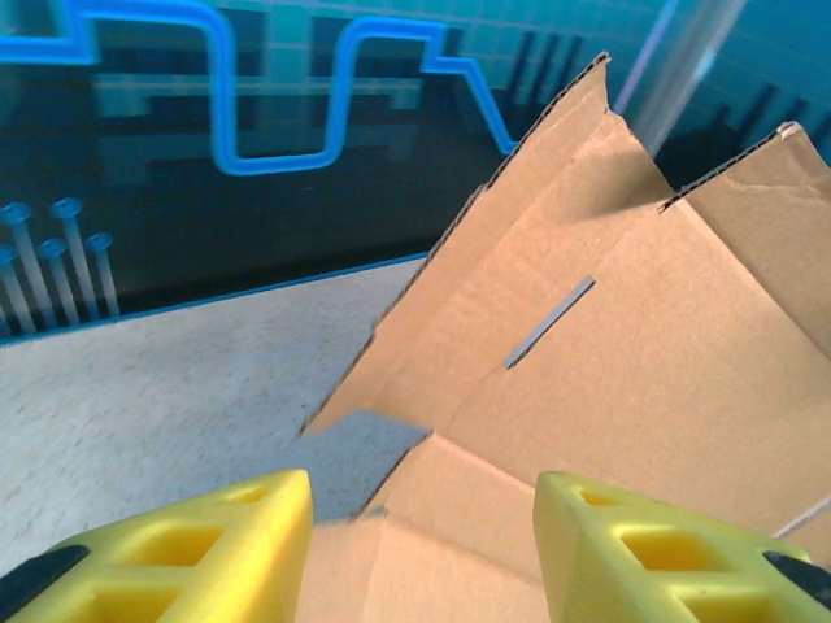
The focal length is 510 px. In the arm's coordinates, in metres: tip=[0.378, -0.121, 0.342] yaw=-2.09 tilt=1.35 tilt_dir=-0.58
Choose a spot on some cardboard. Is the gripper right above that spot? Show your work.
Cardboard: pixel (677, 388)
Going straight down, the gripper lands: below the picture
Error right in the picture ~ 0.162 m
Error up in the picture ~ 0.132 m
Picture right, in the arm's axes = (cos(yaw), sin(yaw)) = (cos(-2.09), sin(-2.09)) = (-0.496, -0.868)
Picture up, in the arm's axes = (-sin(yaw), cos(yaw)) = (0.868, -0.496)
Move = error right * picture right + error up * picture up = 0.162 * (-0.496, -0.868) + 0.132 * (0.868, -0.496) = (0.034, -0.206) m
New position = tip + move = (0.378, -0.121) + (0.034, -0.206) = (0.412, -0.327) m
Length of the move = sqrt(0.034**2 + (-0.206)**2) = 0.209 m
Lined up (within 0.02 m)? 0.209 >= 0.02, so no
